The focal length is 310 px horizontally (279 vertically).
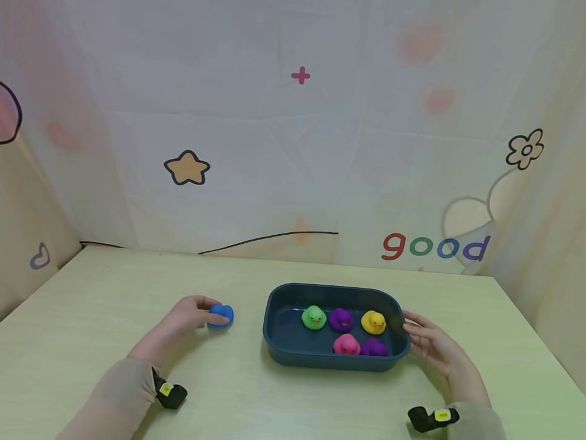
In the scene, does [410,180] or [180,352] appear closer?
[180,352]

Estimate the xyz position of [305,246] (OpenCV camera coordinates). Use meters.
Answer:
(0.032, 0.071, 0.759)

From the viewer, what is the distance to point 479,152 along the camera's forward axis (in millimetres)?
631

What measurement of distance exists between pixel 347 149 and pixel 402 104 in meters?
0.14

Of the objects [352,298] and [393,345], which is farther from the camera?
[352,298]

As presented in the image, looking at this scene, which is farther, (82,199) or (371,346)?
(82,199)

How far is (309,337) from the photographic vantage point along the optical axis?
57.6cm

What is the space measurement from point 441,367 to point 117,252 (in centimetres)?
73.1

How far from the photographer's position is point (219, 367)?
521 mm

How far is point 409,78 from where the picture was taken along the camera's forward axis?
582 millimetres

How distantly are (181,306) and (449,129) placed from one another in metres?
0.62

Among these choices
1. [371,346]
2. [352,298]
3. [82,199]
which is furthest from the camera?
[82,199]

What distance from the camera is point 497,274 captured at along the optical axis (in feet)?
2.45

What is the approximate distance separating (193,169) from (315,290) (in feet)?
1.23

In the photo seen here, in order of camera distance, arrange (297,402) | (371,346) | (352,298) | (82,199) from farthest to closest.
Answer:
(82,199), (352,298), (371,346), (297,402)

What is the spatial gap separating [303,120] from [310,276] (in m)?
0.38

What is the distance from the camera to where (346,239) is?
2.432 ft

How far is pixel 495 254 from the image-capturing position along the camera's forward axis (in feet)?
2.40

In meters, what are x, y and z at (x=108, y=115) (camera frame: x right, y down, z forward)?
(-0.353, -0.222, 0.625)

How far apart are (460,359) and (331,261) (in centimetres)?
36.9

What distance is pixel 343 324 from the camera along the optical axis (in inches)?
22.53

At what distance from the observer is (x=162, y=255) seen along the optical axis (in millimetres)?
763

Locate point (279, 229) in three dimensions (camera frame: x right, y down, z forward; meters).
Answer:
(-0.031, 0.024, 0.743)
